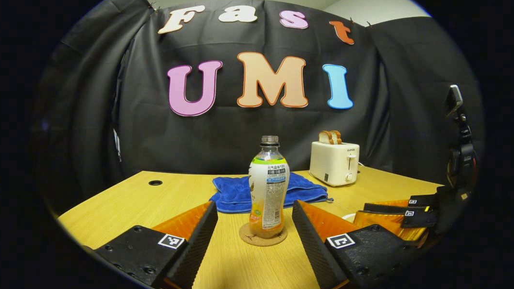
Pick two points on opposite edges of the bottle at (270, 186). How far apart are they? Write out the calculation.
True span ≈ 5.2 cm
Opposite edges: (249, 185), (287, 187)
Span in the image = sqrt((287 - 249)^2 + (187 - 185)^2) = 38 px
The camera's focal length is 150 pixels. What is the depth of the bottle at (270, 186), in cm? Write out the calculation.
Distance from the camera = focal length * true span / span in the image = 150 * 5.2 / 38 = 20.5 cm
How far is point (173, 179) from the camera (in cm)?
53.0
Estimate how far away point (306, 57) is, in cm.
70.8
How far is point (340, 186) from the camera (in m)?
0.445
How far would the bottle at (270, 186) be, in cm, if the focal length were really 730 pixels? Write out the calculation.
Distance from the camera = focal length * true span / span in the image = 730 * 5.2 / 38 = 99.9 cm
